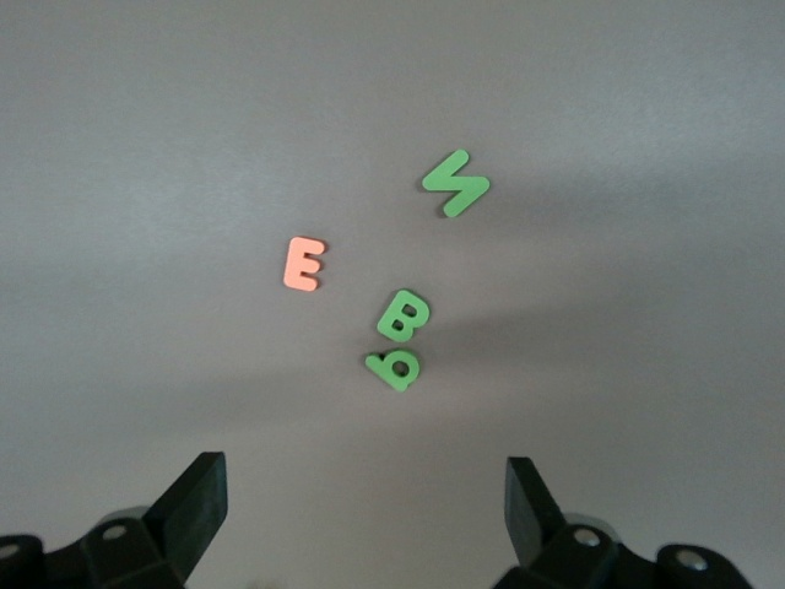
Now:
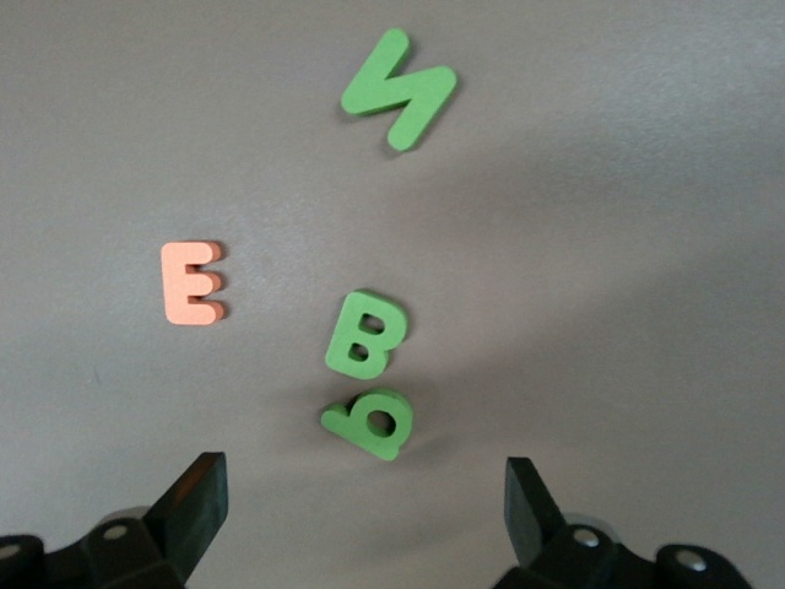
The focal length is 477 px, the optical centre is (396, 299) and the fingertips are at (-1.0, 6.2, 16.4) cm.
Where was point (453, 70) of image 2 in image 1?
[489, 180]
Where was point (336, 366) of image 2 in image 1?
[383, 331]
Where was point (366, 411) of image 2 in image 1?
[393, 360]
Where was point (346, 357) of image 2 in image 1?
[390, 327]
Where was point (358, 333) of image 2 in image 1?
[400, 314]
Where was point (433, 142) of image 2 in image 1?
[468, 214]
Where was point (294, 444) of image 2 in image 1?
[344, 373]
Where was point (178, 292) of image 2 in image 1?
[295, 268]
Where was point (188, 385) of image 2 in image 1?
[285, 326]
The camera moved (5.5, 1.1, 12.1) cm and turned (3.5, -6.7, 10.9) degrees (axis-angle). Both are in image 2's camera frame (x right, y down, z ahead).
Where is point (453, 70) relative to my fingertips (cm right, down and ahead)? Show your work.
Same point in image 1: (489, 180)
Lens distortion: small
Without the rotation = (489, 180) rotated by (-3.5, 6.7, -10.9) degrees = (524, 187)
Shift in y = 187 − 70 = 117 px
Pixels from centre = 187 − 299 = -112 px
Depth = (focal length × move down − pixels from centre × move ahead) ÷ shift = (477 × 1.1 − (-112) × 12.1) ÷ 117 = (524.7 − (-1355.2)) ÷ 117 = 1879.9 ÷ 117 = 16.1 cm
Right of the camera = (x − centre x) × depth ÷ focal length = (453 − 396) × 16.1 ÷ 477 = 1.9 cm
Down from the camera = (y − centre y) × depth ÷ focal length = (70 − 299) × 16.1 ÷ 477 = -7.7 cm
From the fingertips = (right, down, depth) − fingertips = (1.9, -7.7, 16.1) − (-1.0, 6.2, 16.4) = (2.9, -13.9, -0.3) cm
Between the fingers? no
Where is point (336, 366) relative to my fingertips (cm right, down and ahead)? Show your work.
Same point in image 1: (383, 331)
Lens distortion: small
Without the rotation = (383, 331) rotated by (-3.5, 6.7, -10.9) degrees = (448, 357)
Shift in x = 448 − 336 = 112 px
Pixels from centre = 448 − 396 = 52 px
Depth = (focal length × move right − pixels from centre × move ahead) ÷ shift = (477 × 5.5 − 52 × 12.1) ÷ 112 = (2623.5 − 629.2) ÷ 112 = 1994.3 ÷ 112 = 17.8 cm
Right of the camera = (x − centre x) × depth ÷ focal length = (336 − 396) × 17.8 ÷ 477 = -2.2 cm
Down from the camera = (y − centre y) × depth ÷ focal length = (366 − 299) × 17.8 ÷ 477 = 2.5 cm
From the fingertips = (right, down, depth) − fingertips = (-2.2, 2.5, 17.8) − (-1.0, 6.2, 16.4) = (-1.2, -3.7, 1.4) cm
Between the fingers? no
